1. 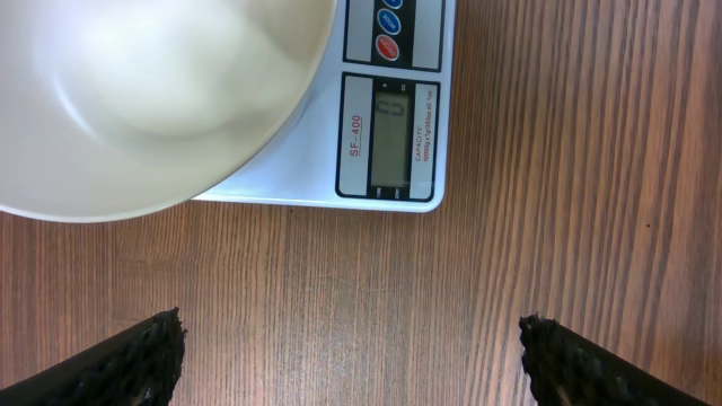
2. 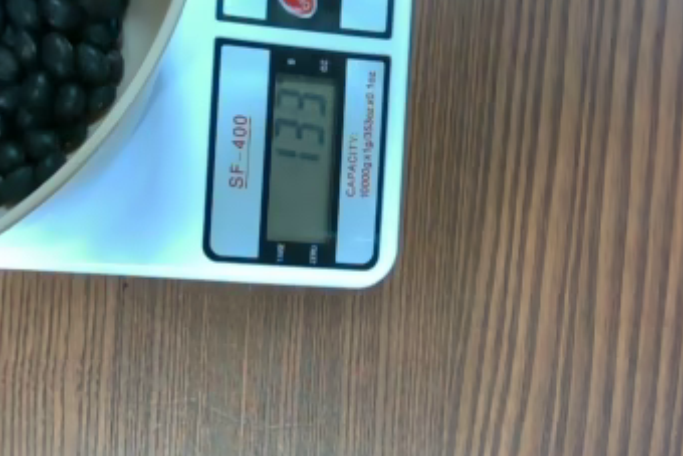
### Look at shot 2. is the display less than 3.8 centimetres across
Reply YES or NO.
YES

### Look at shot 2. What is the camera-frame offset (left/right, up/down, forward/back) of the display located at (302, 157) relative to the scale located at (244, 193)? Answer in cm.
Right: 1.8 centimetres / up: 1.1 centimetres / forward: 0.2 centimetres

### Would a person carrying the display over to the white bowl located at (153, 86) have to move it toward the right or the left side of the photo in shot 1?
Left

